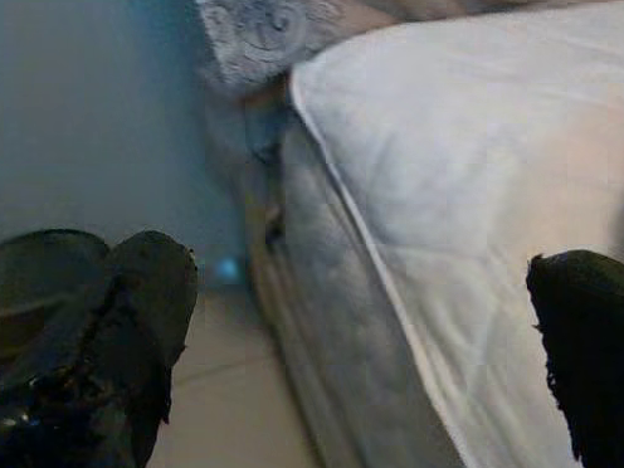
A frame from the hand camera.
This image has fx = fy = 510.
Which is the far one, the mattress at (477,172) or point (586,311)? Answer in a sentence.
Of the mattress at (477,172) and point (586,311), the one farther from the camera is the mattress at (477,172).
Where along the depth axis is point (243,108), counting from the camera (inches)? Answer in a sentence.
Looking through the camera, point (243,108) is about 22.6 in away.
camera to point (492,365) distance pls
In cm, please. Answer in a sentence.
Relative to the camera, point (492,365) sits at a depth of 31.6 cm.
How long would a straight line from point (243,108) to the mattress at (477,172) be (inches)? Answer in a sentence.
The distance from point (243,108) to the mattress at (477,172) is 11.4 in.
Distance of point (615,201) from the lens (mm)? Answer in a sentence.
Point (615,201) sits 348 mm from the camera.
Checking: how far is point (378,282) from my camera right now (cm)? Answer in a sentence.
Along the camera's viewing axis, point (378,282) is 40.6 cm out.
